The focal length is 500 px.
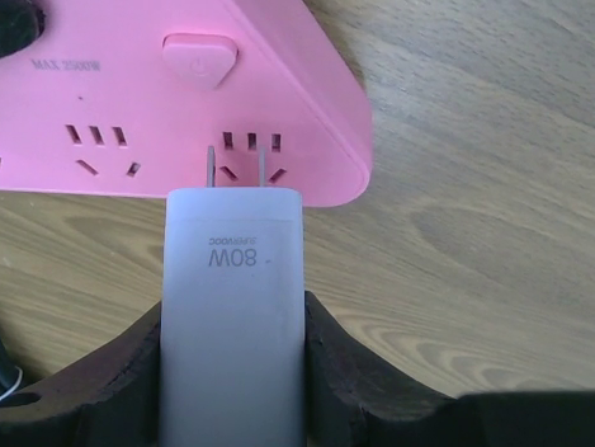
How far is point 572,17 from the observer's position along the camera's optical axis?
14.5 centimetres

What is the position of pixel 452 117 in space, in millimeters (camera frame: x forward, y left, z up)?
(166, -49, 34)

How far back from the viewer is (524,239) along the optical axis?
201 mm

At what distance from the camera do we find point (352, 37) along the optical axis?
149mm

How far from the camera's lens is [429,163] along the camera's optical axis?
0.178 meters

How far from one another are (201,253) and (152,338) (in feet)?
0.068

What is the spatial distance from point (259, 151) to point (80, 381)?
7.3 centimetres

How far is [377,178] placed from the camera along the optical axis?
0.182 metres

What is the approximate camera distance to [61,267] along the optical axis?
0.714 feet

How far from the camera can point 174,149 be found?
133 millimetres

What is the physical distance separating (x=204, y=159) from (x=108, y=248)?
0.314ft

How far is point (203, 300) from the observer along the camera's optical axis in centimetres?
10.3

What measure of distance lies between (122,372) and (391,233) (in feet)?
0.443

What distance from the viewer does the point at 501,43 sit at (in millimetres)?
150

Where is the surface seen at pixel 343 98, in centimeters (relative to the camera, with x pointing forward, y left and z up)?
(13.6, -1.2, 3.3)

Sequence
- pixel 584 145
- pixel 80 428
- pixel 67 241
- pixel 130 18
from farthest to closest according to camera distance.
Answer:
pixel 67 241 > pixel 584 145 > pixel 130 18 > pixel 80 428

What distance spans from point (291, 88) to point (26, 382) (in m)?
0.241

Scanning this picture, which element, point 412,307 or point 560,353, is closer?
point 412,307

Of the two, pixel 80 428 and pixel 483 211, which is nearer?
pixel 80 428

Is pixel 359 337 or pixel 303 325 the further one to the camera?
pixel 359 337

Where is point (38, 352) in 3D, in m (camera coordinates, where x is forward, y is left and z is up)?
(0.264, 0.143, -0.071)

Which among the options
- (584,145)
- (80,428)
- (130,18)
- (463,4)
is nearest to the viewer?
(80,428)
